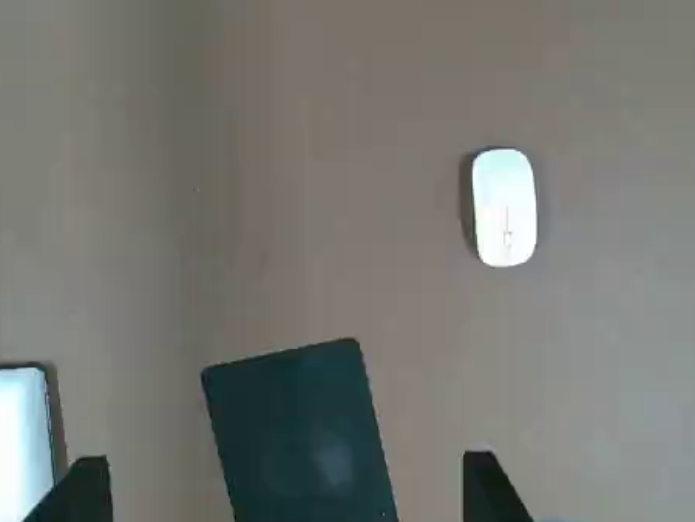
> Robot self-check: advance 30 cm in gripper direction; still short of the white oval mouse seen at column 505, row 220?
Yes.
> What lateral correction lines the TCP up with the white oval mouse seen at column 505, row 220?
Right: 177 mm.
